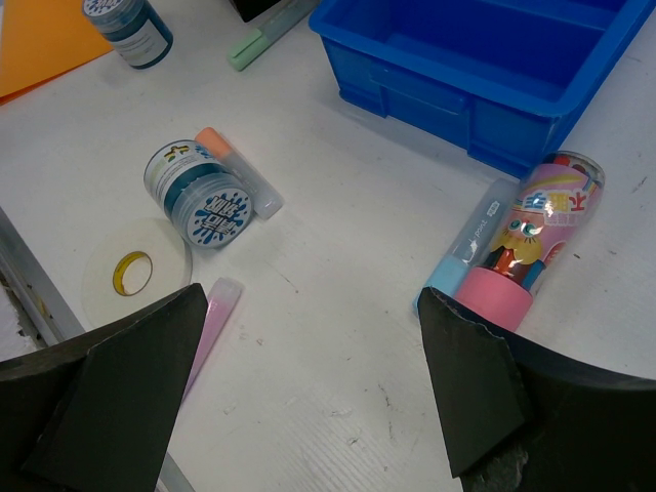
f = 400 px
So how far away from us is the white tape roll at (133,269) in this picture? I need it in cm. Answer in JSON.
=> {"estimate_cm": 36.5}
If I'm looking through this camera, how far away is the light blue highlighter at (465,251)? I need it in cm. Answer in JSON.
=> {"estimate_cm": 27.6}
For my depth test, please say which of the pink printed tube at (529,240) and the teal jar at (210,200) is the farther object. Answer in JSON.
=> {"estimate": "teal jar"}
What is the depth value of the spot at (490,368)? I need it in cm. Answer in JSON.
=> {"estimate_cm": 8.7}
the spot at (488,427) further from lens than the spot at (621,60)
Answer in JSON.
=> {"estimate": false}
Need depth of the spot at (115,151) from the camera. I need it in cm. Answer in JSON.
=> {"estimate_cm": 43.3}
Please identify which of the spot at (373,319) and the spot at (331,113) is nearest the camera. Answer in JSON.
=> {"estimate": "spot at (373,319)"}
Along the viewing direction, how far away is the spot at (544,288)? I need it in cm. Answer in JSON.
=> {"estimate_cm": 26.8}
